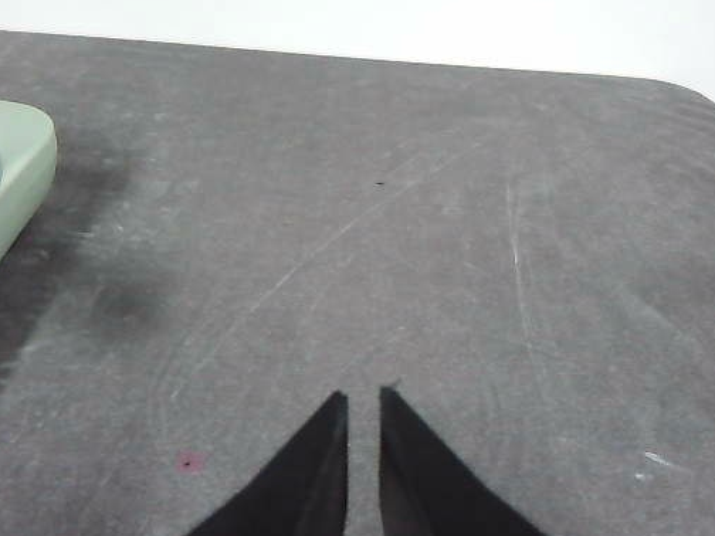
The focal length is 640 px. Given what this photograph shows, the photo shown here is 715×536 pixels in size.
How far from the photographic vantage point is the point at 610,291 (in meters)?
0.365

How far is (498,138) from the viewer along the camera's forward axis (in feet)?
1.758

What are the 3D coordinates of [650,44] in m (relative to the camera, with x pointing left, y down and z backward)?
(-0.312, -0.239, -0.680)

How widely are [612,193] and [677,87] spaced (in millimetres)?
324

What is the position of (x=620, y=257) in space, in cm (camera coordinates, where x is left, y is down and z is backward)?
(-16.3, -0.7, -39.7)

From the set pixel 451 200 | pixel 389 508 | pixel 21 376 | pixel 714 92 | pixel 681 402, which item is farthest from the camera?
pixel 714 92

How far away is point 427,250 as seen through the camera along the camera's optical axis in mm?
383

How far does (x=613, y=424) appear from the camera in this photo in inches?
11.11

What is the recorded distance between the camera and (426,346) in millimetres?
312

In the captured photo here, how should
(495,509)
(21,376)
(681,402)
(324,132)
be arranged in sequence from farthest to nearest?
(324,132)
(681,402)
(21,376)
(495,509)

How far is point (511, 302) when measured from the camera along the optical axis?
0.348m

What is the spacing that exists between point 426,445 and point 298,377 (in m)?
0.195

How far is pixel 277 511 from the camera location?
0.080m

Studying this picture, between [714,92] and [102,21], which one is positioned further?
[714,92]

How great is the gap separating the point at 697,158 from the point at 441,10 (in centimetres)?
28.8

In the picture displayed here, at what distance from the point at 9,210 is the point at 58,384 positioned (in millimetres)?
89

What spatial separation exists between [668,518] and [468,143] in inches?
13.30

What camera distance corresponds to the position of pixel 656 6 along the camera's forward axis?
65.9 cm

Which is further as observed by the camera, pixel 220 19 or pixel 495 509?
pixel 220 19

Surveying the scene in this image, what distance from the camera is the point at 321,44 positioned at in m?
0.668

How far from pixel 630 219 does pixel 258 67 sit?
0.374 m

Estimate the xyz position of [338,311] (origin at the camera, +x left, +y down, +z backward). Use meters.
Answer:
(0.010, 0.022, -0.328)
